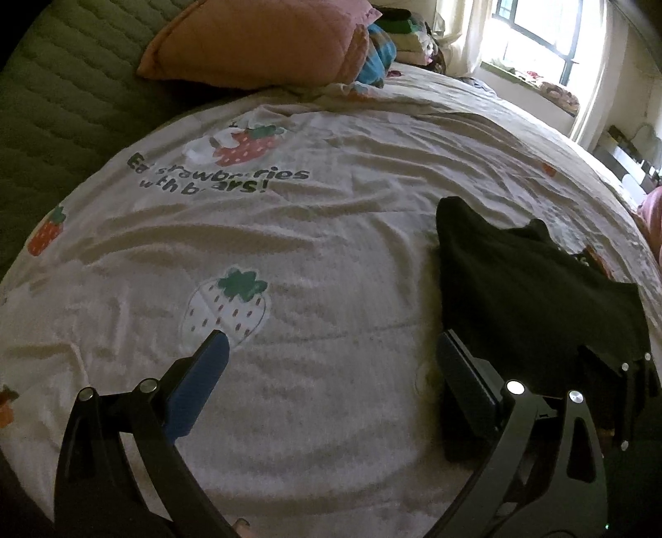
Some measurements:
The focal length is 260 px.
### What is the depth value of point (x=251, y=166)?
26.8 cm

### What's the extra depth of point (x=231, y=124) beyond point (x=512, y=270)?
12.9 cm

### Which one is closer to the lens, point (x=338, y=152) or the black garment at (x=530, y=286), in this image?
The black garment at (x=530, y=286)

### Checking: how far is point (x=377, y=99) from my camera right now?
39.1 cm

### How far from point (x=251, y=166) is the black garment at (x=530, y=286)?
31.8 cm

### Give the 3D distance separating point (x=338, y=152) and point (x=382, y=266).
17.3 cm

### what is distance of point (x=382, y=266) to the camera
19.6 cm

